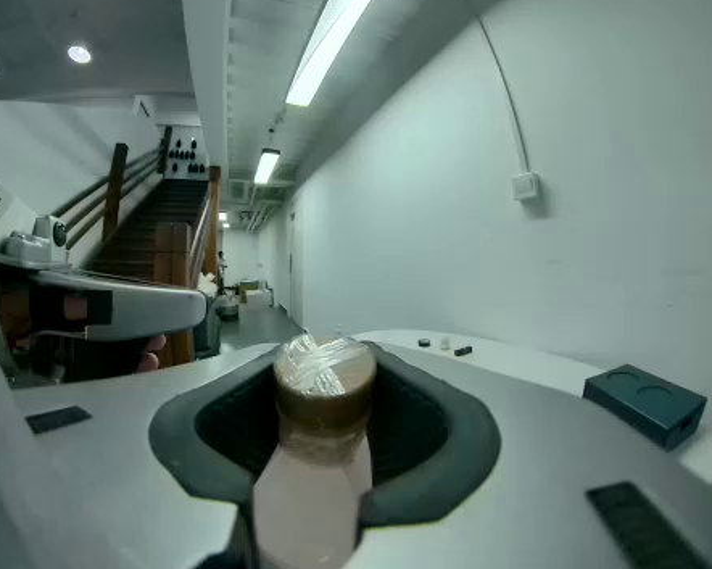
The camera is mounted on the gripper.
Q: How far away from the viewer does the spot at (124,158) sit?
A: Its depth is about 225.8 cm.
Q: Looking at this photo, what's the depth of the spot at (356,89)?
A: Roughly 177.2 cm.
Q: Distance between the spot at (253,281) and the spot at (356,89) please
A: The distance is about 421.5 cm.
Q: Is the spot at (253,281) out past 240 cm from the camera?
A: yes
